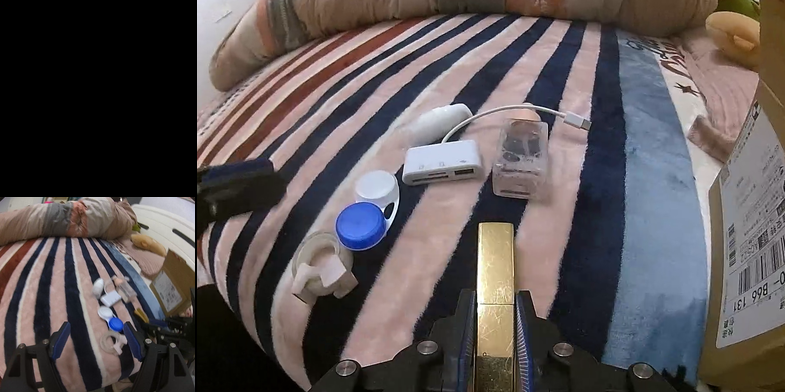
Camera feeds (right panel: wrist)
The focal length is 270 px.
Query: Which one is closer to the lens, the gold rectangular case @ [495, 269] or the white card-reader hub @ [443, 162], in this image? Answer in a sentence.
Result: For the gold rectangular case @ [495, 269] versus the white card-reader hub @ [443, 162], closer to the camera is the gold rectangular case.
Query: Which sits further from the lens, the striped blanket @ [427, 79] or the white cap @ [376, 187]? Answer in a sentence.
Result: Seen from the camera, of the white cap @ [376, 187] and the striped blanket @ [427, 79] the further one is the striped blanket.
